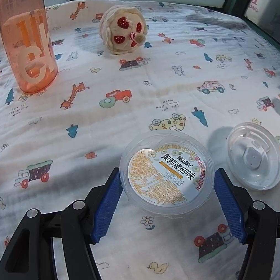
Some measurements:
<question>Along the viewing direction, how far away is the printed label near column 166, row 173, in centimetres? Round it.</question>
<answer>~12 cm</answer>
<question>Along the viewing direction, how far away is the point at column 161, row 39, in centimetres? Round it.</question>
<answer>~32 cm</answer>
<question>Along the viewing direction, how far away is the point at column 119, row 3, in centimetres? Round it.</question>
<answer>~35 cm</answer>
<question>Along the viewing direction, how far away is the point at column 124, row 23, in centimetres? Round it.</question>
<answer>~22 cm</answer>
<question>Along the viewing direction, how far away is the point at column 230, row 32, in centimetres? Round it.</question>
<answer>~41 cm</answer>
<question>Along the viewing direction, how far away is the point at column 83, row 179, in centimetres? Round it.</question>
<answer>~17 cm</answer>
